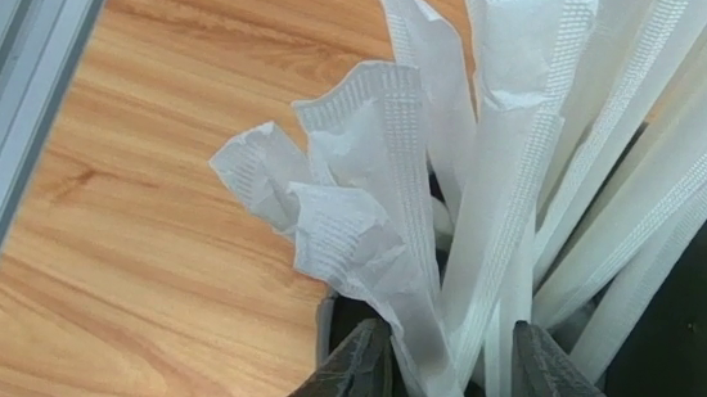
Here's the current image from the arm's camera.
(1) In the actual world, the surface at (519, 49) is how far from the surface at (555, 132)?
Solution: 17 mm
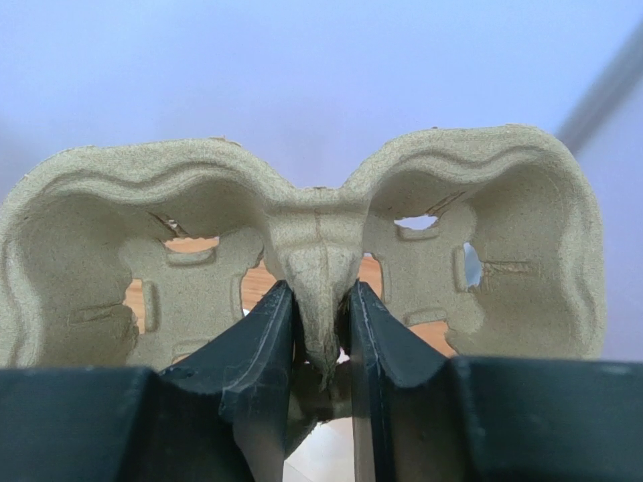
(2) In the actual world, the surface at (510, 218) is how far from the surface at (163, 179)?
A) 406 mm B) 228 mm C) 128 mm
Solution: C
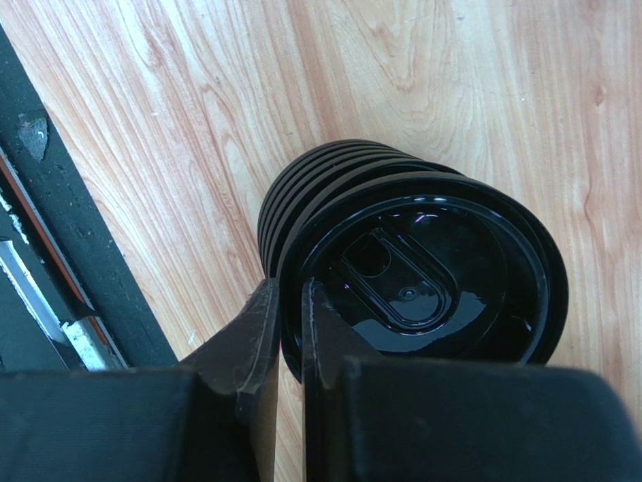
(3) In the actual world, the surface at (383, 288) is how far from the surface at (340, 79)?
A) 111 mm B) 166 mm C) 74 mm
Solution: A
